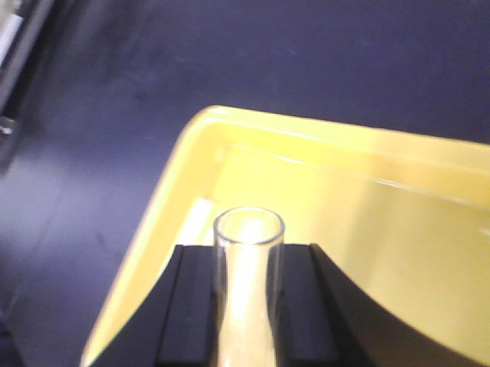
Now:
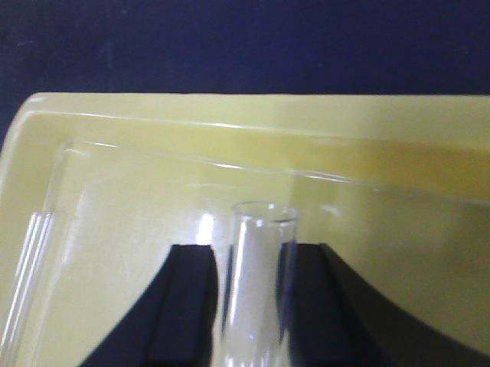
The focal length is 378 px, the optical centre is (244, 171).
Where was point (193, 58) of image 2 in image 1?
[359, 99]
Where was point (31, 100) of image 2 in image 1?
[211, 110]
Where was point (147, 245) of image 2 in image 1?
[300, 237]
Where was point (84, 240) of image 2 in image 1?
hidden
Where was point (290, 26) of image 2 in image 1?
[457, 89]
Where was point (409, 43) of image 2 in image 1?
out of view
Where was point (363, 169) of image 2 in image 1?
out of view
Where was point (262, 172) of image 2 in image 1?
[422, 196]
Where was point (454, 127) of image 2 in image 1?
out of view
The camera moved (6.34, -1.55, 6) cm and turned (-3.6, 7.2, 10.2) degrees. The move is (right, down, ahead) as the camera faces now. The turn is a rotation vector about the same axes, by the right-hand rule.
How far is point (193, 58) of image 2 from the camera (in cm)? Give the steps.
Same point in image 1: (359, 99)
Lens distortion: small
With the camera's turn undone = (359, 99) rotated by (3.6, -7.2, -10.2) degrees = (294, 62)
Disparity in x = 294 - 193 = 101 px
Pixels from centre = 294 - 244 = 50 px
Depth = (focal length × move right - pixels from centre × move ahead) / disparity = (378 × 6.34 - 50 × 6) / 101 = (2396.52 - 300) / 101 = 2096.52 / 101 = 20.8 cm
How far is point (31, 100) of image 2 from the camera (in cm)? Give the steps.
Same point in image 1: (211, 110)
Lens distortion: small
With the camera's turn undone = (211, 110) rotated by (3.6, -7.2, -10.2) degrees = (149, 95)
Disparity in x = 149 - 31 = 118 px
Pixels from centre = 149 - 244 = -95 px
Depth = (focal length × move right - pixels from centre × move ahead) / disparity = (378 × 6.34 - (-95) × 6) / 118 = (2396.52 - (-570)) / 118 = 2966.52 / 118 = 25.1 cm
